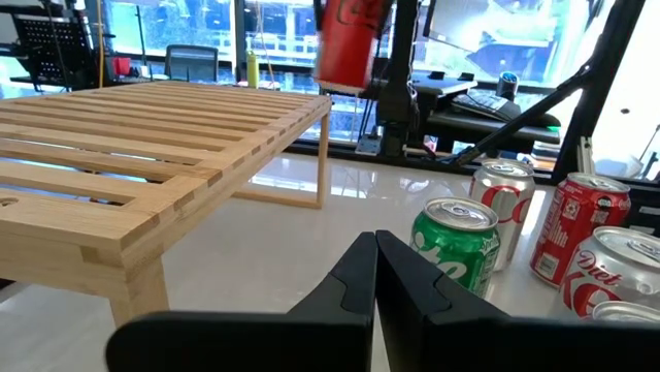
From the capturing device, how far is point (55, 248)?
11.5cm

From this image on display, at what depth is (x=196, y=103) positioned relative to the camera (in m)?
0.34

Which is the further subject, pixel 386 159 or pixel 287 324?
pixel 386 159

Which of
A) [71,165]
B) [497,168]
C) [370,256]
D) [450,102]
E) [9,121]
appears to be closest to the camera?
[370,256]

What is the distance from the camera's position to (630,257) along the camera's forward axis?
215 mm

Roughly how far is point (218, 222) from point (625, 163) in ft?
12.62

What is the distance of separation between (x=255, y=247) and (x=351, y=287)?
1.196ft

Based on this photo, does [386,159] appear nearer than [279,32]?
Yes

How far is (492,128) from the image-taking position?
1017mm

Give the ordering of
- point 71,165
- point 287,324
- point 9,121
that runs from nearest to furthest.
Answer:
point 287,324, point 71,165, point 9,121

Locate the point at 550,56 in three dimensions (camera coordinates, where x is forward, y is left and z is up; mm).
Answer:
(2867, -1886, 1151)

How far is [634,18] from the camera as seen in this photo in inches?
22.86

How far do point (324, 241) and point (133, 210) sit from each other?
32.5 centimetres

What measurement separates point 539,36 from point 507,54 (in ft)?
0.91

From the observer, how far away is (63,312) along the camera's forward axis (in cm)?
29.8

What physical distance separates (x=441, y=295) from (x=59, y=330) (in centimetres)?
34.7

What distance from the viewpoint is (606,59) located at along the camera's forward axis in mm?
613

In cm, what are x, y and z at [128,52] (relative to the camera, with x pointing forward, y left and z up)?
(288.9, 178.7, 119.6)

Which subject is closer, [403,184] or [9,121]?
[9,121]

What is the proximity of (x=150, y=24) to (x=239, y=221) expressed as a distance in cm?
312.5

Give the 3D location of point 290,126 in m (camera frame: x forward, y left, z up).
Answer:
(0.284, 0.036, 0.053)

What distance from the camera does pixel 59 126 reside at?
22.9 cm

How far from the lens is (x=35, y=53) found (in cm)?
205.0
